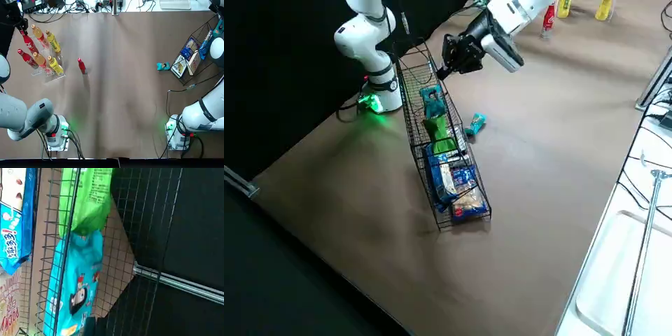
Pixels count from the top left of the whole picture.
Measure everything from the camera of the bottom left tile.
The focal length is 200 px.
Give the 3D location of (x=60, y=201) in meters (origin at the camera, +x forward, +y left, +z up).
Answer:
(0.187, 0.049, 0.048)

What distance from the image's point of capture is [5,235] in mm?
314

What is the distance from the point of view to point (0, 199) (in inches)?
12.02

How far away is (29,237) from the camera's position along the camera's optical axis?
35.1 cm

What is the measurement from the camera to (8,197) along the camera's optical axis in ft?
0.999

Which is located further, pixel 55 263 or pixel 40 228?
pixel 40 228

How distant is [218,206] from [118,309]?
0.632 metres

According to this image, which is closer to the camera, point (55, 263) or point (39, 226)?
point (55, 263)

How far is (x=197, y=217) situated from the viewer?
25.55 inches

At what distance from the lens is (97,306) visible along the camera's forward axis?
870mm

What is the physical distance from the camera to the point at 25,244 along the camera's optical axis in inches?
13.47

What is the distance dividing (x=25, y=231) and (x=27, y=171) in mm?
95

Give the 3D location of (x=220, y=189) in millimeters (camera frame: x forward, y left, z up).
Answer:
(551, -300, 173)

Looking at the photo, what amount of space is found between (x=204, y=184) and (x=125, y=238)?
1.391 feet

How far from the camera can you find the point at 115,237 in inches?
33.89

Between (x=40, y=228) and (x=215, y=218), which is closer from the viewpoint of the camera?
(x=40, y=228)

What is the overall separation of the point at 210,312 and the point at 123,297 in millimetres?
397
